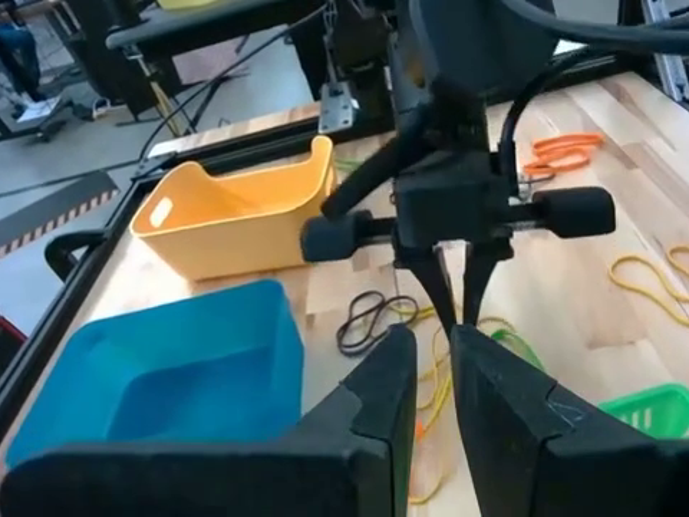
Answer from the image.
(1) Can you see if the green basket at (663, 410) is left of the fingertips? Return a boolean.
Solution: false
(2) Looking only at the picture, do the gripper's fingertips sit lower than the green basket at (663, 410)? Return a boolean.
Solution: false
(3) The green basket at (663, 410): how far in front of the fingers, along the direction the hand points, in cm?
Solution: 10.7
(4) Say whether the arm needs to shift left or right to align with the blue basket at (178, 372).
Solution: left
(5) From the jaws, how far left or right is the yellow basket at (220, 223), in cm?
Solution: 16.9 to the left
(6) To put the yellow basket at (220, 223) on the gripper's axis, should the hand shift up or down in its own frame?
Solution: down
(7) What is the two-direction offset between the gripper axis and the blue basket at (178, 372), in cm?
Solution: 19.9 to the left; 17.5 down
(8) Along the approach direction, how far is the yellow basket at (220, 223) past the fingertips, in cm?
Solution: 31.8
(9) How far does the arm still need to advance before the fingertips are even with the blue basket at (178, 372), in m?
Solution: 0.254
